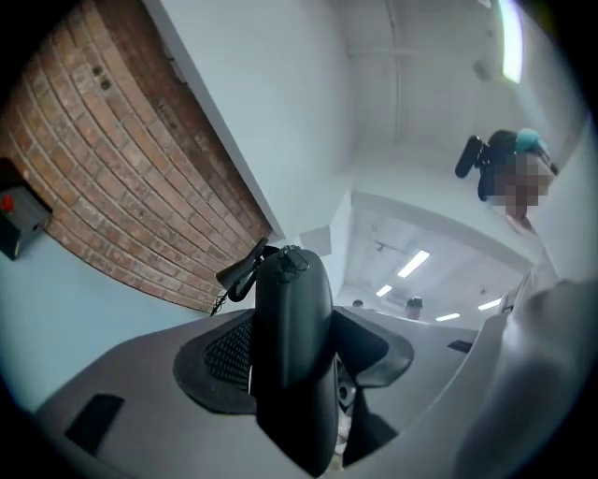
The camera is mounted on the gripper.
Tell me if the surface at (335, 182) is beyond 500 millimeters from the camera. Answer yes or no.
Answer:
yes
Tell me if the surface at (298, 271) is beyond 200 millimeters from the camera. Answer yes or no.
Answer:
no
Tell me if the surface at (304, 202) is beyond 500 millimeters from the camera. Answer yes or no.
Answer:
yes
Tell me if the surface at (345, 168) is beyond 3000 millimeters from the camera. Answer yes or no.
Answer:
no
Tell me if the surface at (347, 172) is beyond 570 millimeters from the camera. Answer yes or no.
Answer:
yes
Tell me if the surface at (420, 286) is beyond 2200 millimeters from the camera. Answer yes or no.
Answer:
yes
